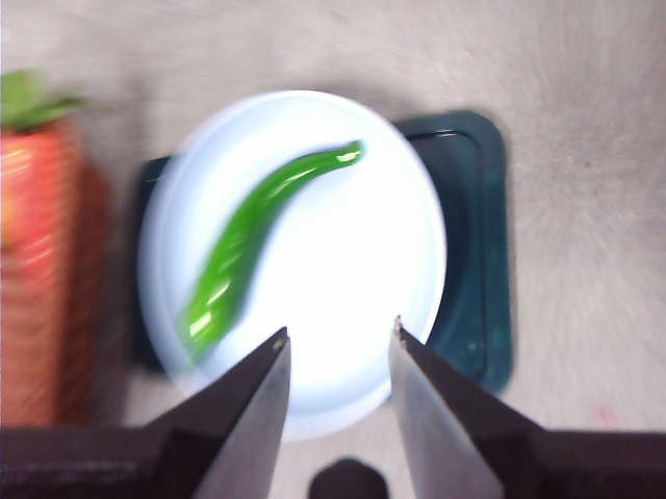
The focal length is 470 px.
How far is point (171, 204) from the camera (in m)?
0.308
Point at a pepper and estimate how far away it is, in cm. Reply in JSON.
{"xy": [255, 234], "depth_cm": 28.7}
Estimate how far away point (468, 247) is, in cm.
25.5
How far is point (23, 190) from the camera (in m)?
0.316
